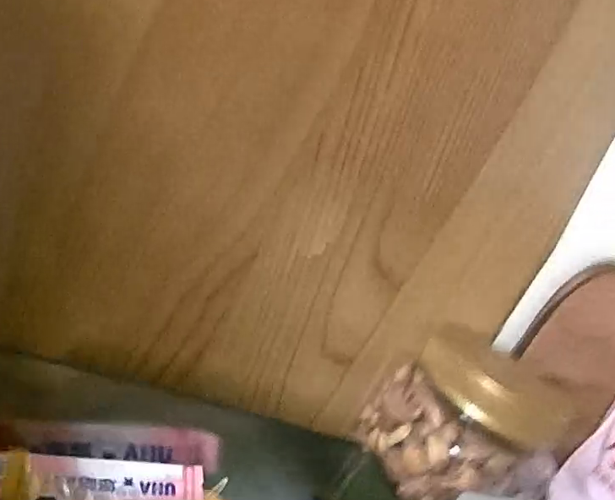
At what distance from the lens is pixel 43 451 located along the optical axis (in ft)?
0.837

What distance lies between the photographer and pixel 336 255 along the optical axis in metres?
0.312

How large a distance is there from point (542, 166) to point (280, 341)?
0.568ft

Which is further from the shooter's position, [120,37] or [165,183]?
[165,183]

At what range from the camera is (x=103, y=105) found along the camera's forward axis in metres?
0.239

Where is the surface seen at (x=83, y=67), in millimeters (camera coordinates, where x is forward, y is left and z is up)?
(229, 84, 74)

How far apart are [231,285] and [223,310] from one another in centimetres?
1.4

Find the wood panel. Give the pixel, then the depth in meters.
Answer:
(178, 79), 0.244 meters

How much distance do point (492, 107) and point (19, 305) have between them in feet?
0.801

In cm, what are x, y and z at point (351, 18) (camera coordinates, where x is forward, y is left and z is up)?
(25.4, -2.1, 9.8)

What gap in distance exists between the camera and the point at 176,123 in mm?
253

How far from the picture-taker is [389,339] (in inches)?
13.96

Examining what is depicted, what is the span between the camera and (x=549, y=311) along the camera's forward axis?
37.7 centimetres

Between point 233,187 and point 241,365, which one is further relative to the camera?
point 241,365

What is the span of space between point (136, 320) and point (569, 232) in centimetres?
26.0

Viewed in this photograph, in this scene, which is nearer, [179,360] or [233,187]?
[233,187]

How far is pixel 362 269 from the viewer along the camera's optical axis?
32.2 centimetres

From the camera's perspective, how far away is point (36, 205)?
247mm
